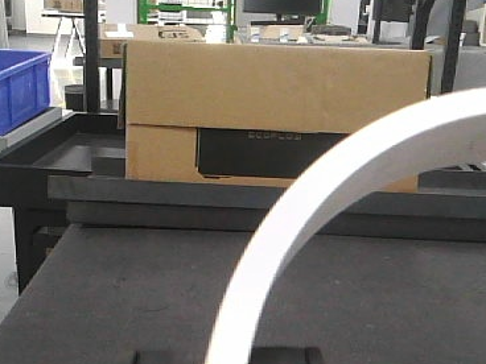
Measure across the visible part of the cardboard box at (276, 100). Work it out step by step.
Real size ~ 22.1 cm
Opposite edges: (274, 185), (278, 47)
Size in pixels = sqrt((278 - 274)**2 + (185 - 47)**2) = 138 px
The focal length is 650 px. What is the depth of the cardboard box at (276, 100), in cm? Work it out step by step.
Depth = focal length * real size / size in pixels = 650 * 22.1 / 138 = 104.1 cm
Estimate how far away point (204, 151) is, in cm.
106.5
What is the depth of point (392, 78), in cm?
102.1
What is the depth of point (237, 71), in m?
1.03
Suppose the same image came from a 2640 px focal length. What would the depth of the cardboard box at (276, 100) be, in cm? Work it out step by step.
Depth = focal length * real size / size in pixels = 2640 * 22.1 / 138 = 422.8 cm
